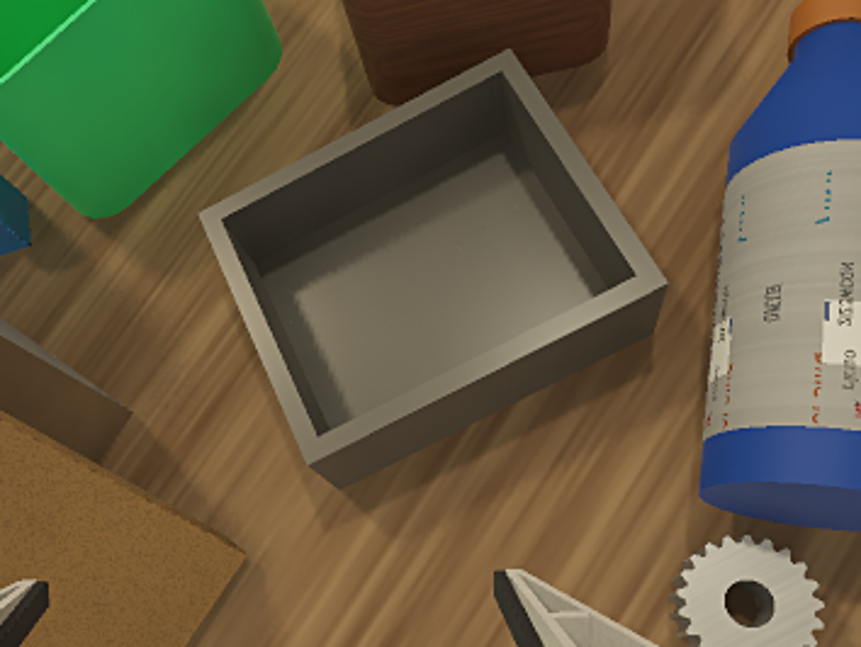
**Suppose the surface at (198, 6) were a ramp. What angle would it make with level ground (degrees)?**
90

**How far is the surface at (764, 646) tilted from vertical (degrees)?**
90

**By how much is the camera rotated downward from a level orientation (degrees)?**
67

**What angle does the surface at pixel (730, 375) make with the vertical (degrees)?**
27

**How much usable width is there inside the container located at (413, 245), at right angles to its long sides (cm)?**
9

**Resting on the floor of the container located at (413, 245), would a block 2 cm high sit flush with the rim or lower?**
Yep.

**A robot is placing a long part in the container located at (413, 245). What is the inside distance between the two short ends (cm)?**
11

